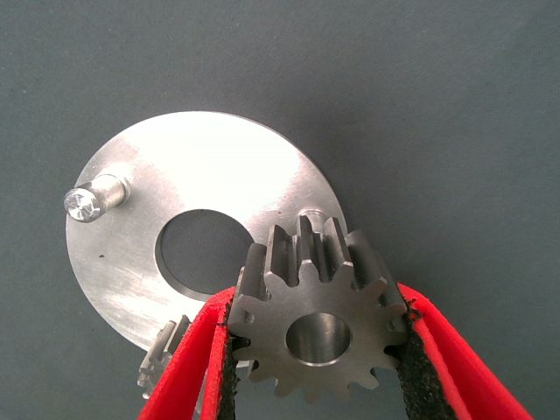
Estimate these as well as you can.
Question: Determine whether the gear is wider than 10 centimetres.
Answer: no

